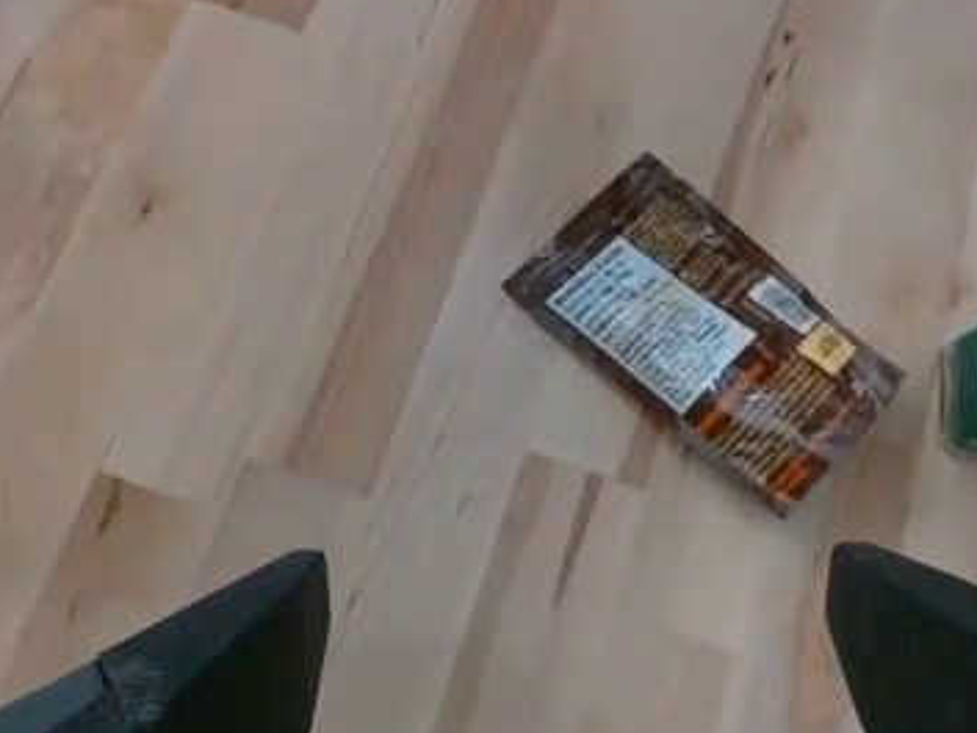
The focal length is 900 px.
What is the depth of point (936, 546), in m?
0.310
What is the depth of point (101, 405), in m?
0.298
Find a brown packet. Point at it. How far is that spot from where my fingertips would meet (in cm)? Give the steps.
Where the fingertips would meet: at (567, 588), depth ≈ 11.0 cm
Brown packet: at (704, 333), depth ≈ 31.0 cm
Ahead = object depth - fingertip depth = 31.0 - 11.0 = 20.0 cm
Right of the fingertips ≈ 6.6 cm
Down from the fingertips ≈ -5.3 cm
Straight-line distance = sqrt(ahead^2 + right^2 + down^2) = sqrt(20.0^2 + 6.6^2 + (-5.3)^2) = 21.7 cm
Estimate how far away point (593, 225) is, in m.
0.328
